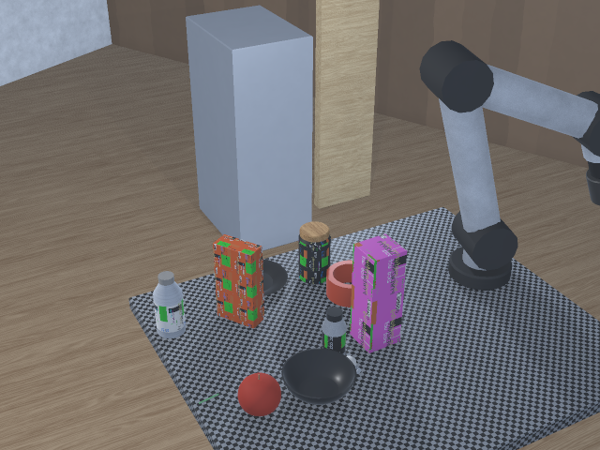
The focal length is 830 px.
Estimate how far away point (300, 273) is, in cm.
176.2
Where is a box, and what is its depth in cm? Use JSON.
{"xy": [239, 280], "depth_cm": 159.2}
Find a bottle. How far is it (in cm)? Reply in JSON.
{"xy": [334, 331], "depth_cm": 151.1}
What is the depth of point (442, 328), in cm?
163.6
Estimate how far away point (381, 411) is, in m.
1.440
